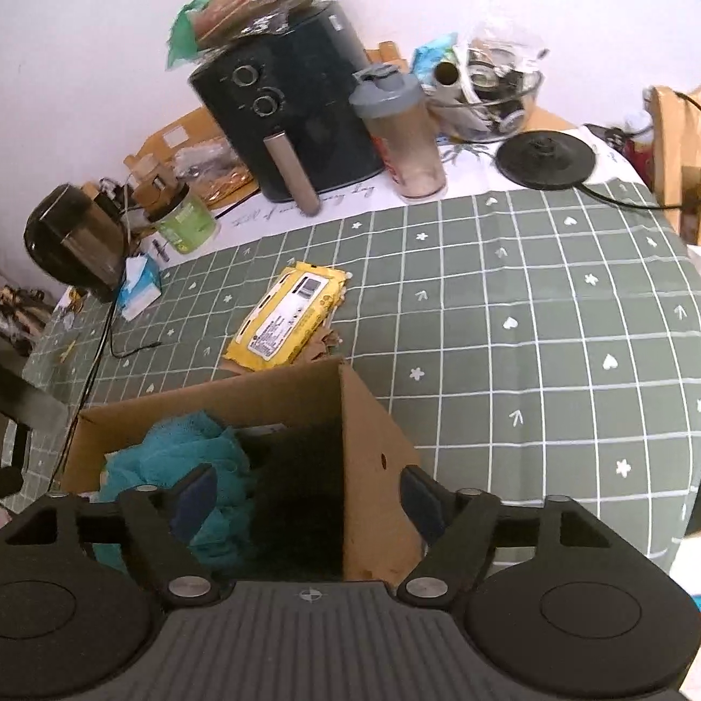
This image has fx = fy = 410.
**Question:** If a sensor reports each object's distance from the lens in meters, which reading would be higher, the black air fryer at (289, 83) or the green jar?
**Answer:** the green jar

**Question:** With y growing downward, would a filter keeping objects whose y is smaller than the y of the yellow pouch keep the green jar?
**Answer:** yes

**Question:** Which image direction, left or right, takes a centred tool away from the green jar?
**Answer:** right

**Question:** Of the green jar and the black air fryer, is the black air fryer the one that isn't nearer the camera?
**Answer:** no

**Question:** If you stood opposite the camera facing the lens, which side is the green jar on, left or right?
**Answer:** right

